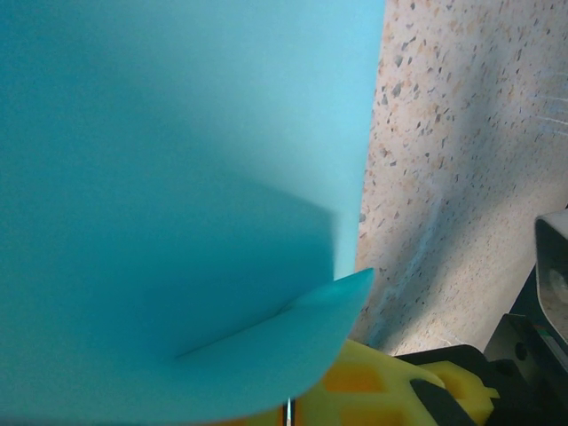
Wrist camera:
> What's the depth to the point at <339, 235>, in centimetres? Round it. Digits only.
9
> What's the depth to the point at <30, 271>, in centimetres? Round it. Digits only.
4
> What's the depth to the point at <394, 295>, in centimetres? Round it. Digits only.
14
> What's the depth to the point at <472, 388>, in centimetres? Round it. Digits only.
12
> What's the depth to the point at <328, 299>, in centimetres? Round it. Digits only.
9
